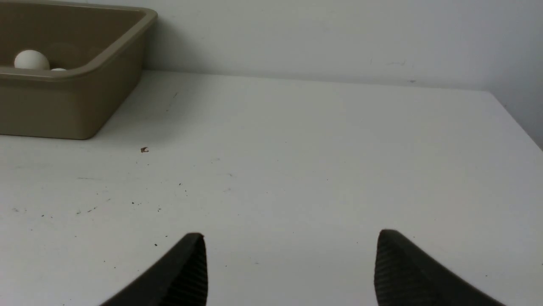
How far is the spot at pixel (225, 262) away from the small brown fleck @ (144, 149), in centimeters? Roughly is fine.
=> 19 centimeters
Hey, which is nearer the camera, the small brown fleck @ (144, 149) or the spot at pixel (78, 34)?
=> the small brown fleck @ (144, 149)
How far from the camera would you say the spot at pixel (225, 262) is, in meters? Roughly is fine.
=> 0.30 meters
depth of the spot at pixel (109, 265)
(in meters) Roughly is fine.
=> 0.30 meters
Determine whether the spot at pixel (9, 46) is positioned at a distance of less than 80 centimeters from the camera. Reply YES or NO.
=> YES
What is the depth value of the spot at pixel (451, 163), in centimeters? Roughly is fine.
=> 44 centimeters
